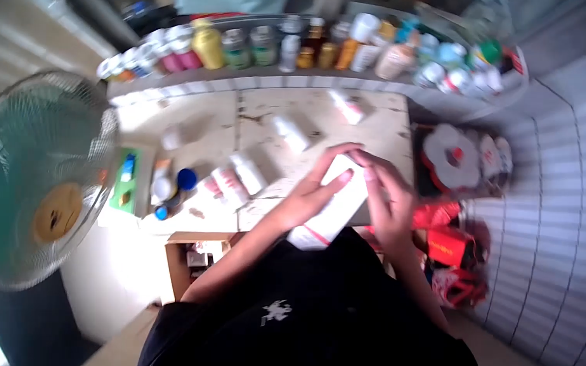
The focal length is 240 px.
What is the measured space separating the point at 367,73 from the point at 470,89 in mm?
357

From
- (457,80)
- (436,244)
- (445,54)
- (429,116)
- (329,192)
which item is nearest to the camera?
(329,192)

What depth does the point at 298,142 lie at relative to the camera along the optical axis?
0.594m

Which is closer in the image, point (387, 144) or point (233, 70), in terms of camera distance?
point (233, 70)

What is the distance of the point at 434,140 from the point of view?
0.758 m

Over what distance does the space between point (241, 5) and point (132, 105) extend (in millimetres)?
451

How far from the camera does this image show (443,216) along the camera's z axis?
4.054ft

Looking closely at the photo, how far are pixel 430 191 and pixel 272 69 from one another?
0.691 meters

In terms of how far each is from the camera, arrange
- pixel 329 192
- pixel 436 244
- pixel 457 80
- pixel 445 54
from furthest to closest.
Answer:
1. pixel 436 244
2. pixel 457 80
3. pixel 445 54
4. pixel 329 192

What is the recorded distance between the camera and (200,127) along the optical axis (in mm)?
608

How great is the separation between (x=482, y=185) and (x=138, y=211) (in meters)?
1.236

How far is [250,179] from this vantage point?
57.0 cm

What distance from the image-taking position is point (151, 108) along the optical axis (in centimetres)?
59.9

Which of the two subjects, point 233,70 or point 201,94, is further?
point 201,94

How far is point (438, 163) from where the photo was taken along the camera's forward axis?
722 millimetres

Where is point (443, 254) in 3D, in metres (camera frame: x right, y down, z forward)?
(0.807, 0.381, 1.052)

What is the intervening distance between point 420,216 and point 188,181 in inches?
45.55

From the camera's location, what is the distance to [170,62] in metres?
0.486

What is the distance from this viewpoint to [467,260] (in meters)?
0.920

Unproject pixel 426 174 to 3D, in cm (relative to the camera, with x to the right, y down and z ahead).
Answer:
(47.3, -3.2, 75.3)

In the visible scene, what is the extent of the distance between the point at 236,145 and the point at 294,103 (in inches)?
7.87

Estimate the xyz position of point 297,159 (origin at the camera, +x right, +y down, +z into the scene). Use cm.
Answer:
(1.1, -5.9, 60.6)
